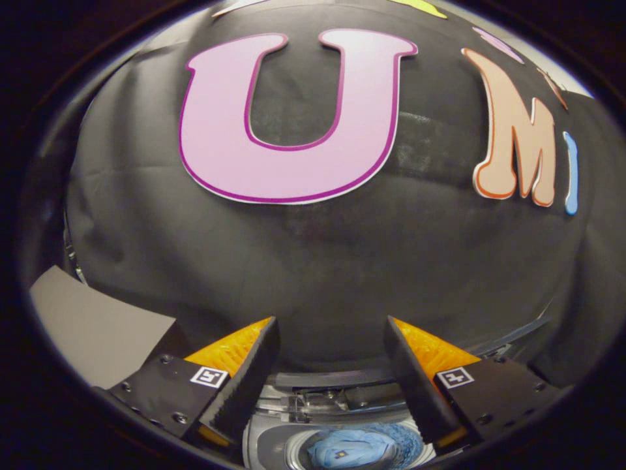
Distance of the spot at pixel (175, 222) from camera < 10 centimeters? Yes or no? No.
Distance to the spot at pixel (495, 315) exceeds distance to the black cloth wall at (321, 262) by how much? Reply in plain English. 4.4 centimeters farther.
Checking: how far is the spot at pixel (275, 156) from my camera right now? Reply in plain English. 21.3 centimeters or so.
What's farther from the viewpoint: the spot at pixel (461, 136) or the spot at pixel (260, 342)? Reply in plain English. The spot at pixel (461, 136) is more distant.
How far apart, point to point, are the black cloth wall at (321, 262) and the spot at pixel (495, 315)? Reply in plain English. I get 41.6 centimeters.
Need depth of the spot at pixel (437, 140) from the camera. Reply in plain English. It's 19.3 centimeters away.
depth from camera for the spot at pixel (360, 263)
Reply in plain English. About 25.8 centimeters from the camera.
